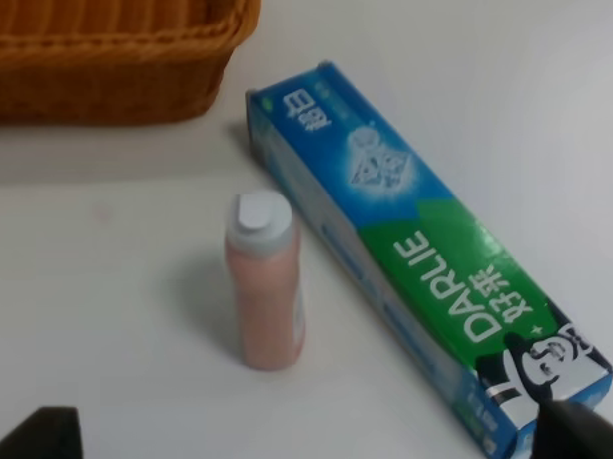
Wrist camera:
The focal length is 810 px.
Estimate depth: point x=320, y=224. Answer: 45.2cm
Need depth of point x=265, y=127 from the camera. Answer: 46.3cm
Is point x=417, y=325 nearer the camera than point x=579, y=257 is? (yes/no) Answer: Yes
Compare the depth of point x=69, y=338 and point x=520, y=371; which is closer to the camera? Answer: Point x=520, y=371
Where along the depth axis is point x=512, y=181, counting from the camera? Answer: 48.5cm
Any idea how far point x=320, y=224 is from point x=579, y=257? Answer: 14.4cm
